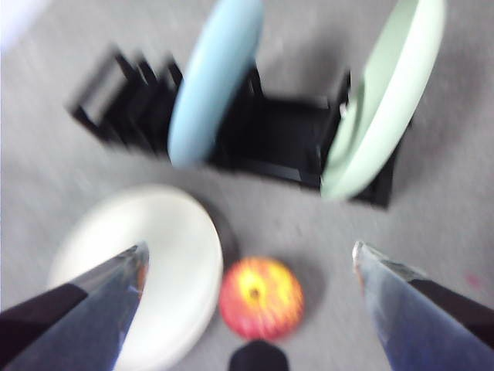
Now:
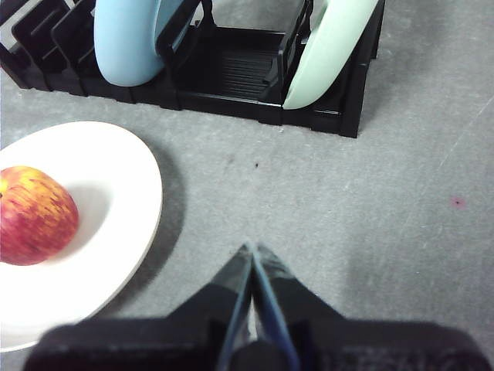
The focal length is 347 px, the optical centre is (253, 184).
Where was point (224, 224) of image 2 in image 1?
hidden
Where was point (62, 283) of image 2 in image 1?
[150, 328]
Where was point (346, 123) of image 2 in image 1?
[378, 197]
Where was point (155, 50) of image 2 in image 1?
[214, 138]
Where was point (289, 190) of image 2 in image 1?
[325, 258]
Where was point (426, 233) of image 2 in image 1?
hidden
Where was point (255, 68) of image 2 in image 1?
[298, 134]
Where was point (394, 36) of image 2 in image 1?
[430, 103]
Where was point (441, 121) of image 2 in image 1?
[466, 198]
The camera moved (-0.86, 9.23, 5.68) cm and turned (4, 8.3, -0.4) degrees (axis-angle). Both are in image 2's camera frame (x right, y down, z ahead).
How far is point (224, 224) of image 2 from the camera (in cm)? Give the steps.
Match in image 1: hidden, so can't triangulate
Depth ≈ 28.1 cm
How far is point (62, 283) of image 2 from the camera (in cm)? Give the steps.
Match in image 1: (150, 328)
Lens distortion: small
Corrected for the turn = (150, 328) rotated by (-4, -8.3, 0.4) degrees = (87, 366)
Disparity in y = 366 - 283 = 83 px
Pixels from centre = 366 - 184 = 182 px
Depth = (focal length × move down - pixels from centre × move ahead) / disparity = (347 × 9.23 - 182 × 5.68) / 83 = (3202.81 - 1033.76) / 83 = 2169.05 / 83 = 26.1 cm
